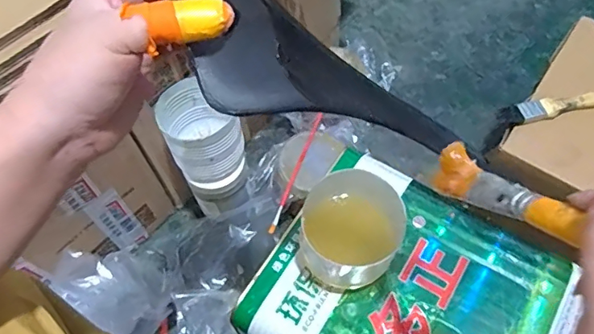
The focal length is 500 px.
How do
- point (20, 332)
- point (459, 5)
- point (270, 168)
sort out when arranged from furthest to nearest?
point (459, 5) > point (270, 168) > point (20, 332)

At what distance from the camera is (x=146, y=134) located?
633 millimetres

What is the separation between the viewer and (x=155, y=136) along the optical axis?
643mm

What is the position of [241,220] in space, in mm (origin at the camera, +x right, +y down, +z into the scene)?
(-78, 75, 703)

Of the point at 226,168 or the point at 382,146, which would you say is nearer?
the point at 226,168

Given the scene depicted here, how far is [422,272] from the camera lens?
48.5 cm

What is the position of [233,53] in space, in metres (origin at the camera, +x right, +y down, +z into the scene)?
(-0.035, -0.062, 0.271)

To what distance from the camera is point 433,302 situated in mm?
470

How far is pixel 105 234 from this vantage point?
0.681 metres

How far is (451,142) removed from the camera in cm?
28.1

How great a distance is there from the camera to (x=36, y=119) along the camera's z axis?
24.8 centimetres

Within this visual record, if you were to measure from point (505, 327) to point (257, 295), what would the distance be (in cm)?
23.1

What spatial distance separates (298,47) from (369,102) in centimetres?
5.0

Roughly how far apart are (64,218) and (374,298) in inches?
15.04

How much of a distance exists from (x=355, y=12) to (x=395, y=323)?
2.212 feet

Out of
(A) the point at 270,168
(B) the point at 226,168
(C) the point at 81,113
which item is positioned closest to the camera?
(C) the point at 81,113

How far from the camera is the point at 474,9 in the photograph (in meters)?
0.960

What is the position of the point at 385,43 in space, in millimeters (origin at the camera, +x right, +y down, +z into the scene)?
(166, -231, 921)

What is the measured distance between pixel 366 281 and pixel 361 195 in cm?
8.2

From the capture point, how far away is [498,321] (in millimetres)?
455

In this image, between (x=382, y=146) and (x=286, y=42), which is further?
(x=382, y=146)

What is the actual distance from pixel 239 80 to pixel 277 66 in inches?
0.88

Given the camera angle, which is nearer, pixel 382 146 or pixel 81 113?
pixel 81 113
